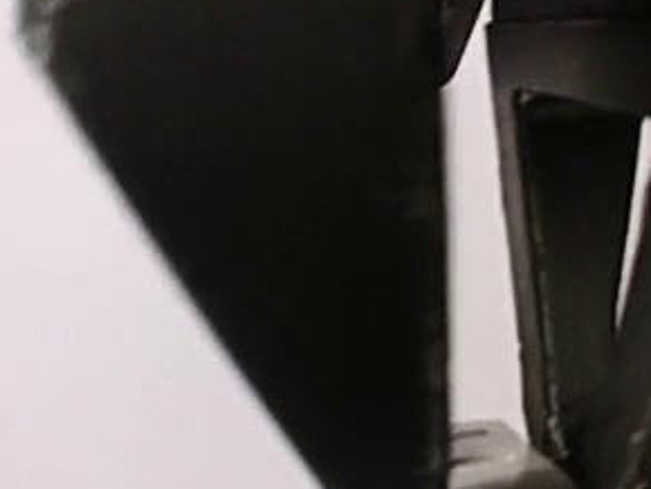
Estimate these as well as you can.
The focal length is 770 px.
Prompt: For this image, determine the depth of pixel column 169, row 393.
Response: The camera is 66.6 centimeters from pixel column 169, row 393.

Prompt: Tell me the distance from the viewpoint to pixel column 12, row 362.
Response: The camera is 70.1 centimeters from pixel column 12, row 362.

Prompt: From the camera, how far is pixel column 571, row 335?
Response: It's about 8.5 centimeters away.

